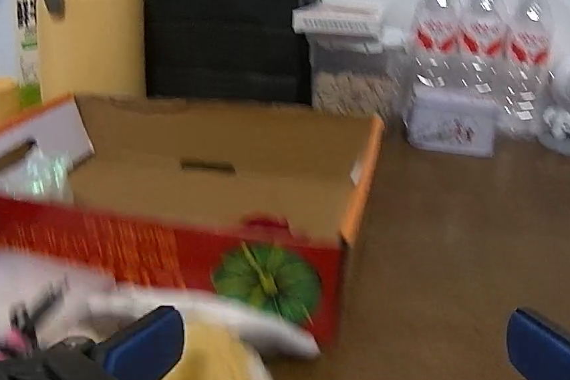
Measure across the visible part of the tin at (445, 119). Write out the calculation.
True size ≈ 10.8 cm
Opposite edges: (407, 114), (496, 126)
Size in the image = sqrt((496 - 407)^2 + (126 - 114)^2) = 90 px
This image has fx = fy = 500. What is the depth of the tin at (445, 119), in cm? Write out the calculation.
Depth = focal length * true size / size in the image = 500 * 10.8 / 90 = 60.0 cm
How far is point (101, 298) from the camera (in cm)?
21.0
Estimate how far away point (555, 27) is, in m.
0.628
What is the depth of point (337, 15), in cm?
54.8
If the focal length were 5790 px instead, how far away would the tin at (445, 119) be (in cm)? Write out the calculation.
Depth = focal length * true size / size in the image = 5790 * 10.8 / 90 = 694.8 cm
